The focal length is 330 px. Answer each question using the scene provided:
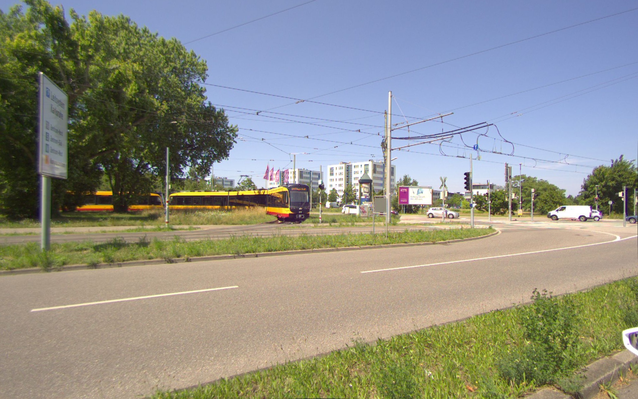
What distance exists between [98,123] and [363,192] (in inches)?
1030

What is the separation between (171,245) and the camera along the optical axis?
30.3 feet

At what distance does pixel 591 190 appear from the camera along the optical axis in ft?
189

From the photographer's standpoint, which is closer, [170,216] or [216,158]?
[170,216]

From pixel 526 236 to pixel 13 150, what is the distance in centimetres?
3051

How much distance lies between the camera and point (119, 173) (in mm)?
37501

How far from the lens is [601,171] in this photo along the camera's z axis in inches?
2309

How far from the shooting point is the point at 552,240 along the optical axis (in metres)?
14.0

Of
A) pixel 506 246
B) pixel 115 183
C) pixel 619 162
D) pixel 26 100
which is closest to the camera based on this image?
pixel 506 246

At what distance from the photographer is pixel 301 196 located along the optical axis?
3438cm

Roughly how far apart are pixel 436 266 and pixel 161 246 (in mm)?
7711

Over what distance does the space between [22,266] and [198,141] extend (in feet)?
97.6

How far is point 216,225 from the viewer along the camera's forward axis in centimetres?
2022

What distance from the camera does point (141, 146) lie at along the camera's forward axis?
34.2m

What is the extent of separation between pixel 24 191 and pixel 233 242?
2031 centimetres

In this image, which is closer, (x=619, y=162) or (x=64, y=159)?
(x=64, y=159)

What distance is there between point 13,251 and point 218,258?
192 inches

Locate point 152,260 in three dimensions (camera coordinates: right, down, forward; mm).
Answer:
(-4475, 1483, 8673)

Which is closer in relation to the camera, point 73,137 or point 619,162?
point 73,137

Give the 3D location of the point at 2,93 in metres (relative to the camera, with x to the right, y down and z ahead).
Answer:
(-19.76, -6.43, 20.30)

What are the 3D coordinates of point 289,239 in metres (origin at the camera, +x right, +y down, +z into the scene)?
(-1.14, 1.31, 11.78)

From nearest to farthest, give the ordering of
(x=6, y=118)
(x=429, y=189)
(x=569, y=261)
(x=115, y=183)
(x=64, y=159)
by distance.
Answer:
1. (x=569, y=261)
2. (x=64, y=159)
3. (x=6, y=118)
4. (x=115, y=183)
5. (x=429, y=189)

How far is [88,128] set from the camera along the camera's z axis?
2213 cm
